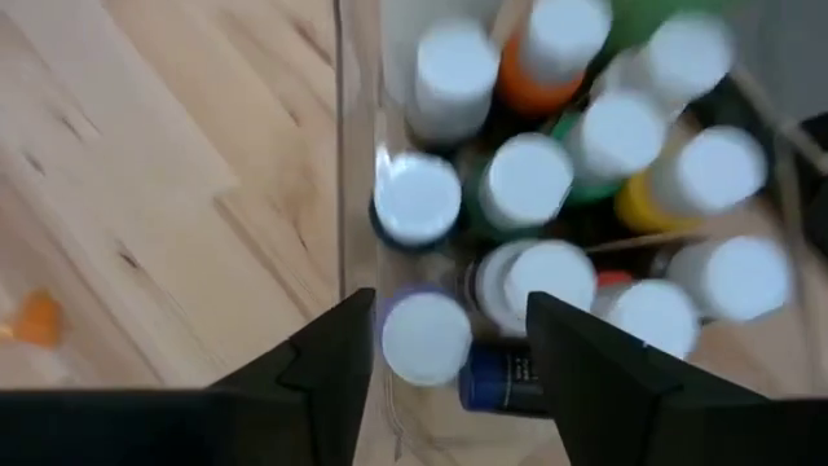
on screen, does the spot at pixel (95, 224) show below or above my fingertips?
Above
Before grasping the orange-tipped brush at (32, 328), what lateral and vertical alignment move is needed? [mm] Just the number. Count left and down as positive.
(209, 65)
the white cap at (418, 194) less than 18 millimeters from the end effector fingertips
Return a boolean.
False
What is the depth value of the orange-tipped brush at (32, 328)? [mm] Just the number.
217
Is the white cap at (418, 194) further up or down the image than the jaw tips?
Up
